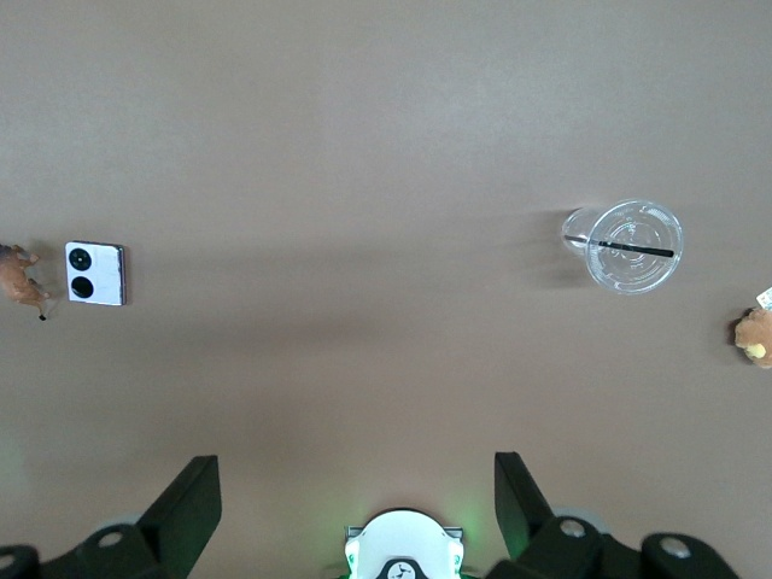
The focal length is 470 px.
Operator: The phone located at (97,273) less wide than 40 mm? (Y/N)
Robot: N
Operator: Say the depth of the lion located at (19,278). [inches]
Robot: 25.1 in
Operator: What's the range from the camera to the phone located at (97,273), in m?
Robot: 0.640 m
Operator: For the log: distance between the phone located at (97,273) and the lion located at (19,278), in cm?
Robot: 10.6 cm
